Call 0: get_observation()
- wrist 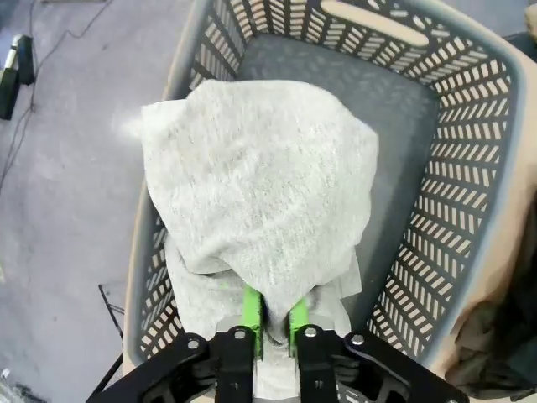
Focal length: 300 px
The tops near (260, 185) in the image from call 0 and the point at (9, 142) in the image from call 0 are 182.0 centimeters apart.
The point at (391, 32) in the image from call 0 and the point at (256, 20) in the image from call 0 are 11.4 centimeters apart.
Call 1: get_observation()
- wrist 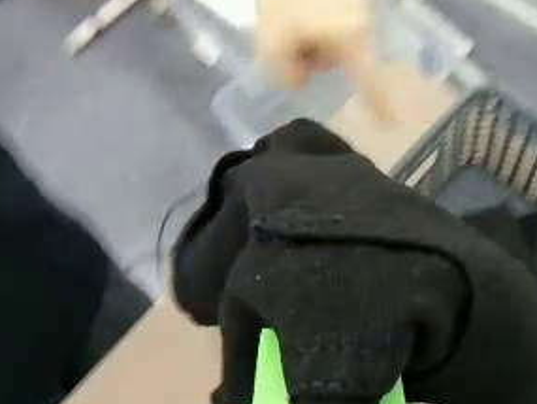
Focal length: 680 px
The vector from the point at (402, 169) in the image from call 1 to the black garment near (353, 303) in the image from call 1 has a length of 45.6 centimeters.
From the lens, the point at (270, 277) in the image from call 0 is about 12.3 centimeters away.
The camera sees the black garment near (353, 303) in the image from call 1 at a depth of 12.8 centimeters.
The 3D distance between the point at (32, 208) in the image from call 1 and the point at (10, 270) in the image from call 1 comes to 6.9 centimeters.
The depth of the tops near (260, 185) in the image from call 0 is 12.6 centimeters.
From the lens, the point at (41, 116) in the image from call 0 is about 118.0 centimeters away.
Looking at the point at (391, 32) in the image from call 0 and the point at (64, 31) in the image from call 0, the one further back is the point at (64, 31) in the image from call 0.
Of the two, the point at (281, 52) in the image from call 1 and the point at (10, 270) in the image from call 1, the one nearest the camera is the point at (281, 52) in the image from call 1.
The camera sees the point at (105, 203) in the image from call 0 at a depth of 122.9 centimeters.
